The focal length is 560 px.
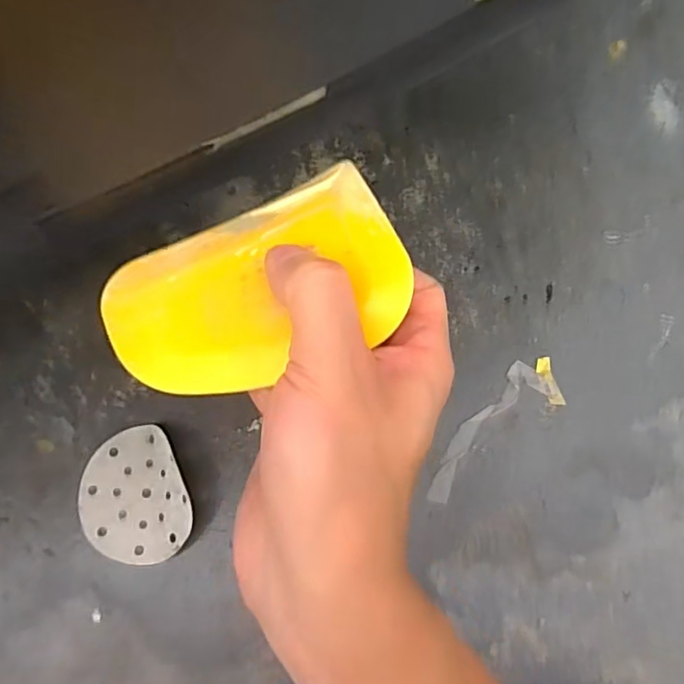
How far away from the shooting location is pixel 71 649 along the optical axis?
1.998 feet

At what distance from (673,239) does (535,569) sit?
0.394m

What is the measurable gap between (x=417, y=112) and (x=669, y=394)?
0.434 m

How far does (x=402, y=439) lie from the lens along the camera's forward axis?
0.566ft

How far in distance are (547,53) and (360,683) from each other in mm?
703

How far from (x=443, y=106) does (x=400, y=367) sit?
0.571 m

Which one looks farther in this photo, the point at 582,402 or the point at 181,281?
the point at 582,402

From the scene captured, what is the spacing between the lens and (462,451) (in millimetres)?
575

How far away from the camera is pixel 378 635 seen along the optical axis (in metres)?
0.160

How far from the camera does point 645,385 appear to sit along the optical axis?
1.815ft

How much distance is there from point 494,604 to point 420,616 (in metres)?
0.427

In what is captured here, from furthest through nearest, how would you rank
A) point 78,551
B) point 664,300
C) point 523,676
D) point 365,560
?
point 78,551 → point 664,300 → point 523,676 → point 365,560

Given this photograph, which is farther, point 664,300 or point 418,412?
point 664,300

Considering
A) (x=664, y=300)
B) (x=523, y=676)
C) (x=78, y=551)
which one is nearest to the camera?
(x=523, y=676)

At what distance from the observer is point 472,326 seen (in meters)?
0.606

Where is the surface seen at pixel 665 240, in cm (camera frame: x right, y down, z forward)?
(36.6, -11.4, 58.5)

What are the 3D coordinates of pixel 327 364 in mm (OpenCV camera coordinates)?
(-2, 7, 166)

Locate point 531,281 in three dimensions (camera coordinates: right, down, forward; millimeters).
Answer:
(217, -67, 607)

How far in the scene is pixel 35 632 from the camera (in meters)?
0.617

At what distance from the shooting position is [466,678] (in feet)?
0.593

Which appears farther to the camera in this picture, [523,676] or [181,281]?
[523,676]

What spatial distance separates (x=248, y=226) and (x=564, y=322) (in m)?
0.469

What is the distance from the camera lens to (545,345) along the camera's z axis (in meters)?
0.587
